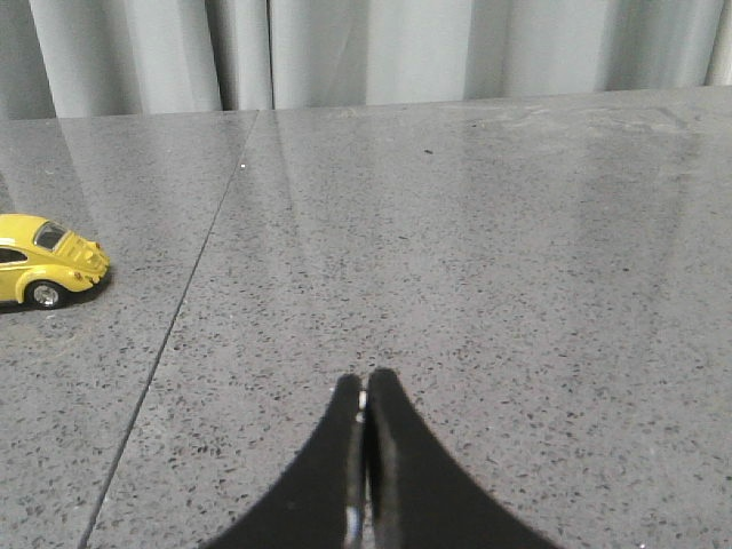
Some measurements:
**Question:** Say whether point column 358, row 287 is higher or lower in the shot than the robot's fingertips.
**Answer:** Point column 358, row 287 is higher in the shot.

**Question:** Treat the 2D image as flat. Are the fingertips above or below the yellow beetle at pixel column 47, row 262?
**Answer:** The fingertips appear below the yellow beetle at pixel column 47, row 262 in the 2D image.

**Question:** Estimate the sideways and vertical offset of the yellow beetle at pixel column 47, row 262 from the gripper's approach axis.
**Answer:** It's 16.3 cm to the left and 3.0 cm down in the gripper's frame.

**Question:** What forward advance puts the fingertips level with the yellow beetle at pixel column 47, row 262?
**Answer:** 16.9 cm more.

